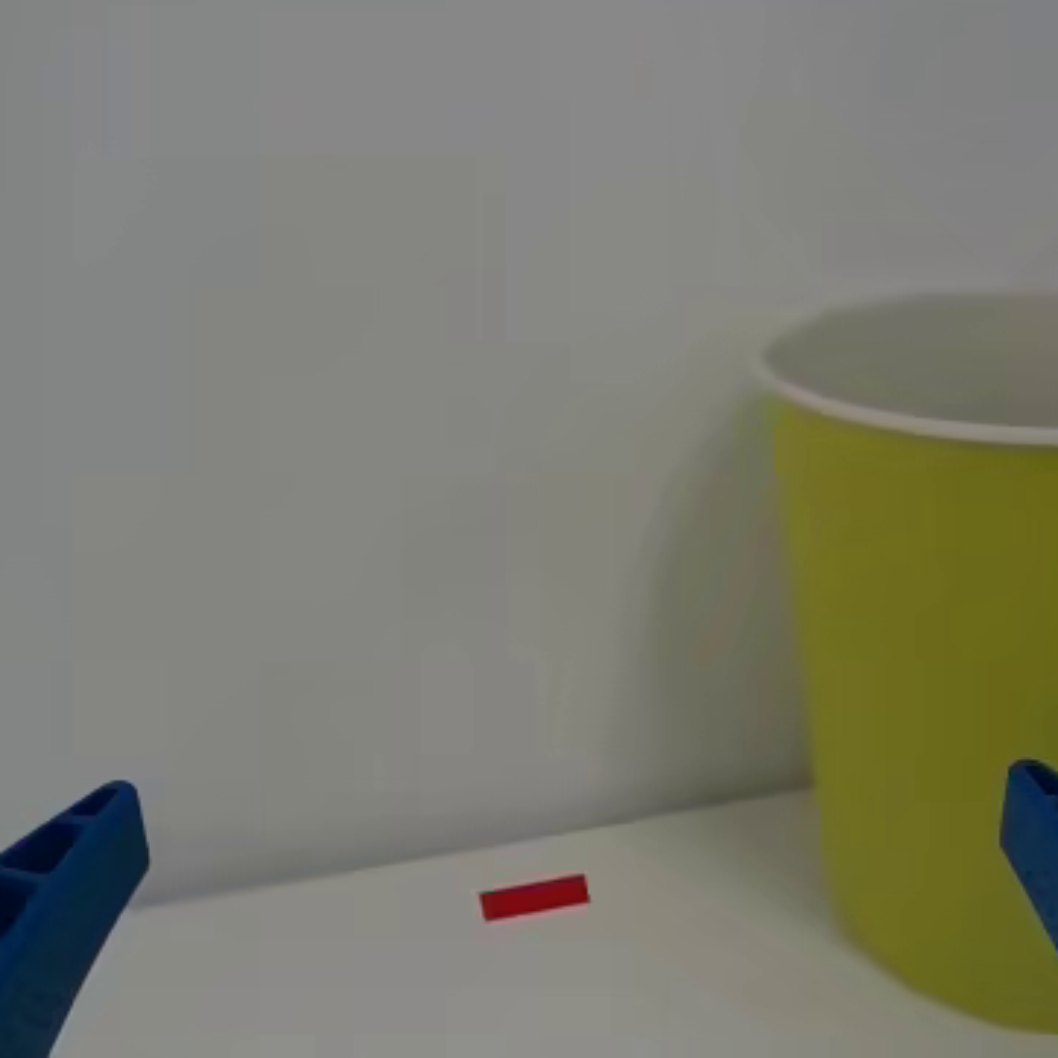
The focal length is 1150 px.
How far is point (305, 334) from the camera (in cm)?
44.5
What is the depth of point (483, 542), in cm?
48.6
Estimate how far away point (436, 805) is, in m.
0.52
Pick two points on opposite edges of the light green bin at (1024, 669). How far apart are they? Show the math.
Physical span ≈ 28.4 cm
Edges: (1024, 293), (1024, 1030)
Span in pixels = 1030 - 293 = 737 px
